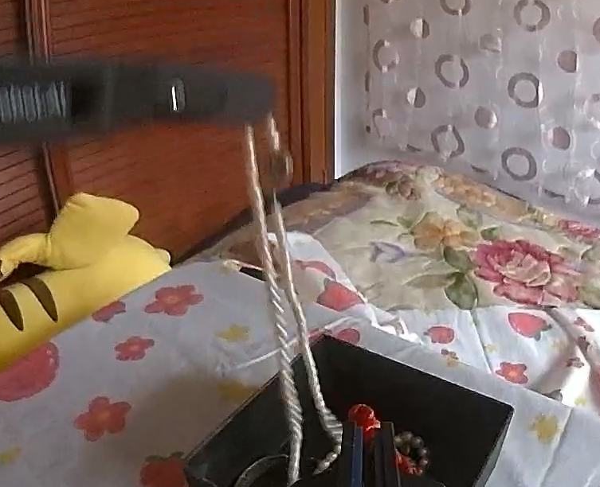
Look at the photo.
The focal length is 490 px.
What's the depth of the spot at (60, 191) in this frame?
84.9 centimeters

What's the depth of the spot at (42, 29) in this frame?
71.8 centimeters

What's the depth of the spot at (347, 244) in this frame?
105.6 centimeters

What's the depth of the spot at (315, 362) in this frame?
29.8 centimeters

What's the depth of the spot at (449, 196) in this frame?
128.5 centimeters

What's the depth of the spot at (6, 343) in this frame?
57.9 centimeters

